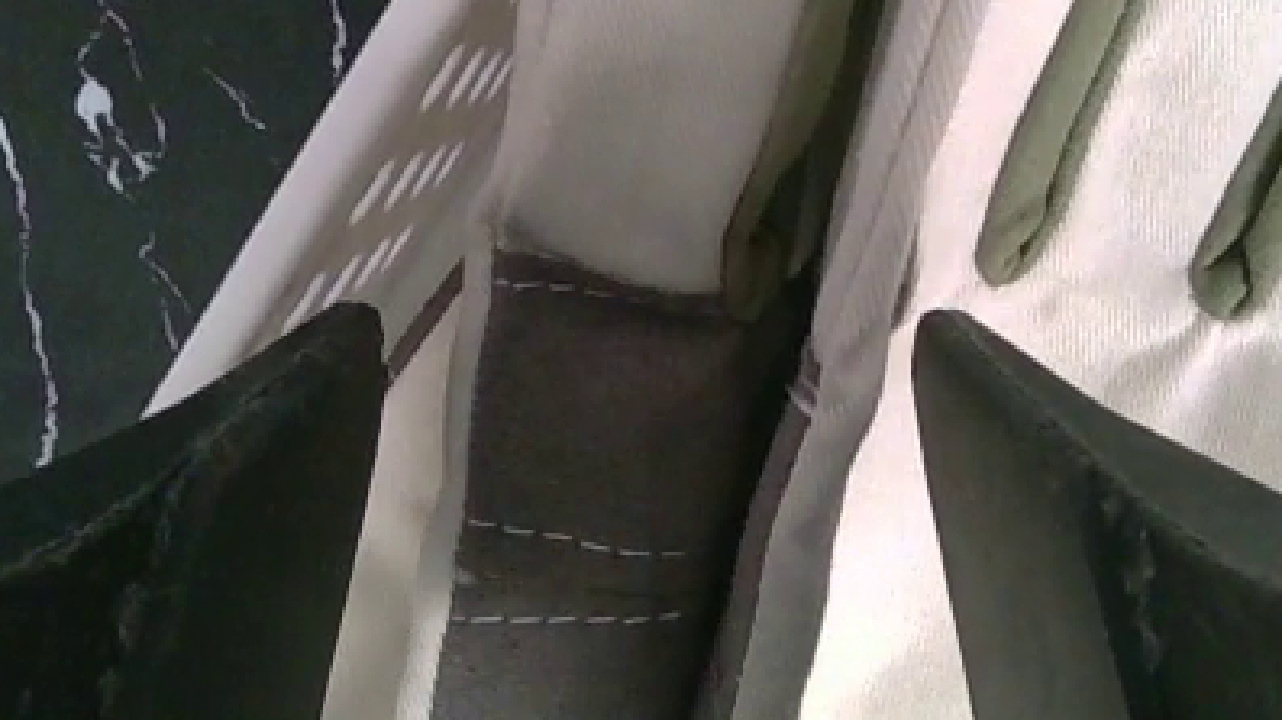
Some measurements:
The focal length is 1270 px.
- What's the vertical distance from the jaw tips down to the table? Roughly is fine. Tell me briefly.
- The tips are 6 centimeters up.
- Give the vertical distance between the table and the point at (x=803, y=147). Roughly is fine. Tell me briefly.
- Its height is 8 centimeters.
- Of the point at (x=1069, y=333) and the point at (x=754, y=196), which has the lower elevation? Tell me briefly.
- The point at (x=1069, y=333) is lower.
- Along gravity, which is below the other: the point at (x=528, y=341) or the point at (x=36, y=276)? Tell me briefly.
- It's the point at (x=36, y=276).
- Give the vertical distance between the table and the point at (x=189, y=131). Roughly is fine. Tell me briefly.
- It's 0 centimeters up.
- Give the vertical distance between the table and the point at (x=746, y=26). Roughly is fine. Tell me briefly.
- It's 8 centimeters up.
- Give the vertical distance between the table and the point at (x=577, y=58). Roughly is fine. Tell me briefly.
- It's 8 centimeters up.
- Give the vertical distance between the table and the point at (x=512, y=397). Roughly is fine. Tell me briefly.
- Its height is 8 centimeters.
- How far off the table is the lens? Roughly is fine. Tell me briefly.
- It's 21 centimeters up.
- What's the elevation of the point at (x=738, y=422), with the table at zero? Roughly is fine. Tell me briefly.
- Its height is 8 centimeters.
